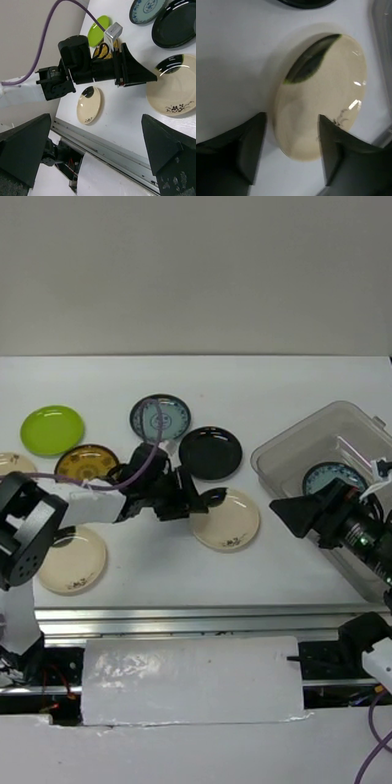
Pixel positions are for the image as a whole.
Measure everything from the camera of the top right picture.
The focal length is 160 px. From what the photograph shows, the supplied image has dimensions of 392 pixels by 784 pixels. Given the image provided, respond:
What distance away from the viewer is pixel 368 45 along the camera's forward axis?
23.4 cm

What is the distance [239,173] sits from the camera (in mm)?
89

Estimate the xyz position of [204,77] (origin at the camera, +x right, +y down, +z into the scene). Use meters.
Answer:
(-0.063, -0.014, 0.113)

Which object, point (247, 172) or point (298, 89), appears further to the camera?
point (298, 89)

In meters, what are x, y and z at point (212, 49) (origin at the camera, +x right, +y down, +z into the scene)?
(-0.056, -0.033, 0.110)

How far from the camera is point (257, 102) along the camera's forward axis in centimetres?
14.5

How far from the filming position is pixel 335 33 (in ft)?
0.596

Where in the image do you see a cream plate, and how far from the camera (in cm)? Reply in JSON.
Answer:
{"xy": [326, 102], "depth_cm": 21.0}

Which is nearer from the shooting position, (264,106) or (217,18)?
(217,18)

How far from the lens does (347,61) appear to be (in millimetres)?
208

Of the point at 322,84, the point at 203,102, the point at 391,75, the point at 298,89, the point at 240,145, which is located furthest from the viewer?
the point at 391,75

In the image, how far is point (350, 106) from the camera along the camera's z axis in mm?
246

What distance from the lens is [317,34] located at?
0.165 m

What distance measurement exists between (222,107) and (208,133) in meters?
0.022

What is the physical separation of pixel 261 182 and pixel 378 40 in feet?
0.850

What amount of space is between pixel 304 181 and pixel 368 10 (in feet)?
0.836

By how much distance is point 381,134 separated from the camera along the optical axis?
15.80 inches

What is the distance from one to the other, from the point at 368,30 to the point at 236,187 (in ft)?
0.785
